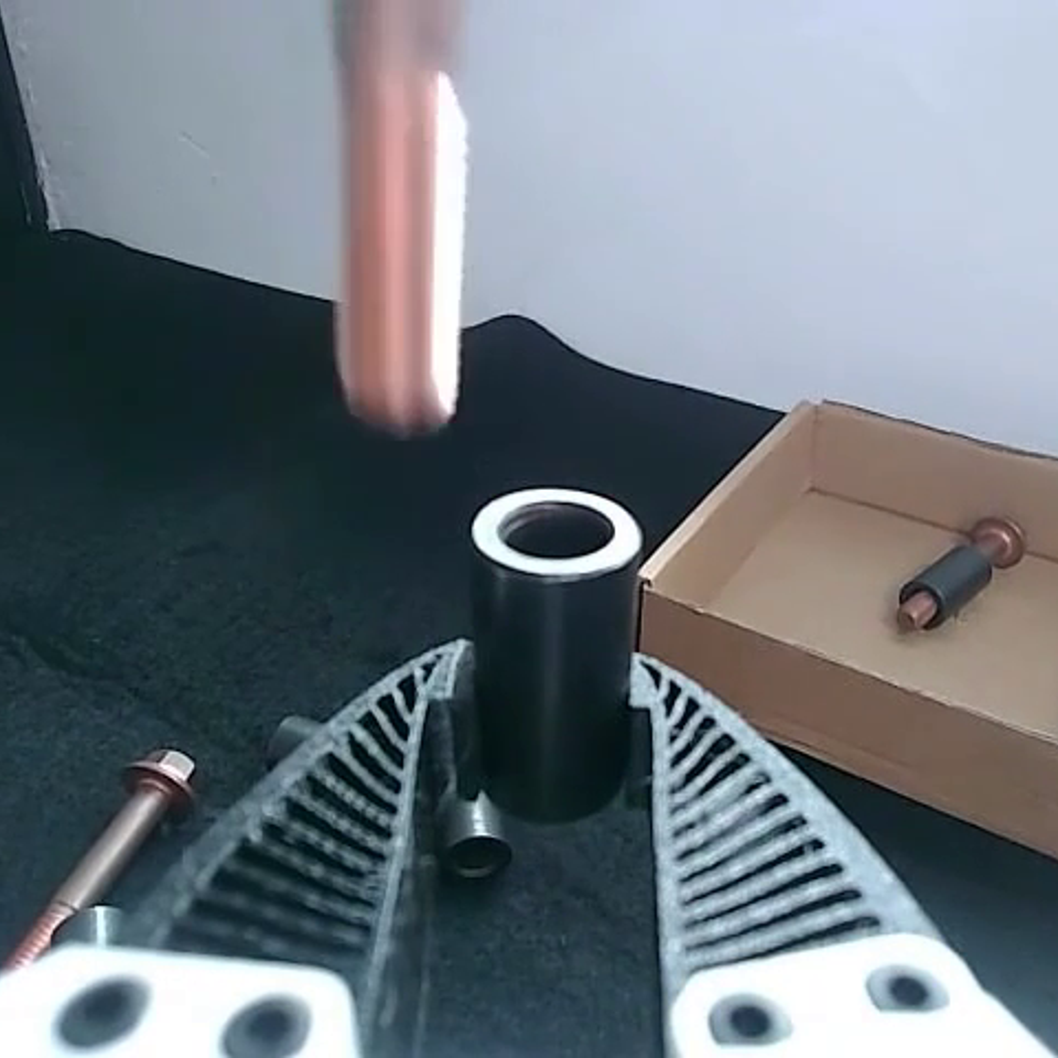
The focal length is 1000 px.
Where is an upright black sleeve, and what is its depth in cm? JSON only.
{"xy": [556, 653], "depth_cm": 11.5}
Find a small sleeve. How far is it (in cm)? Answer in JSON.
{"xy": [470, 838], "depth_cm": 26.0}
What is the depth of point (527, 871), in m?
0.263
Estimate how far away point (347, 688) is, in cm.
31.4
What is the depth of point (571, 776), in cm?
12.3
